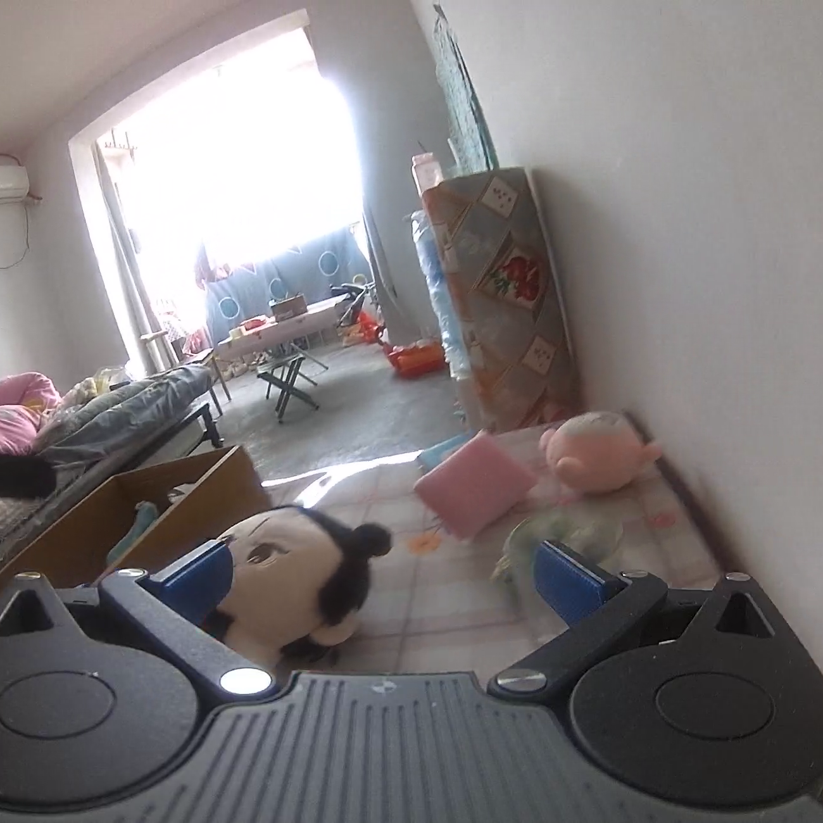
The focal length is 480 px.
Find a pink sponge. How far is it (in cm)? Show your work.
Location: (477, 484)
Endpoints: (438, 515), (509, 456)
Apparent span = √((509 − 438)² + (515 − 456)²) = 92 px
Real span ≈ 9.0 cm
Depth = focal length × real span / apparent span = 480 × 9.0 / 92 = 47.0 cm
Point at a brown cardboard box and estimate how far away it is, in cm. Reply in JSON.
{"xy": [69, 552], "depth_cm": 53.5}
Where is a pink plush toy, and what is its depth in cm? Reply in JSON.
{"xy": [597, 452], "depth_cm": 39.0}
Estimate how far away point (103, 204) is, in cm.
284.7
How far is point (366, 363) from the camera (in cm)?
300.2
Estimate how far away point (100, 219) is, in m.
2.82
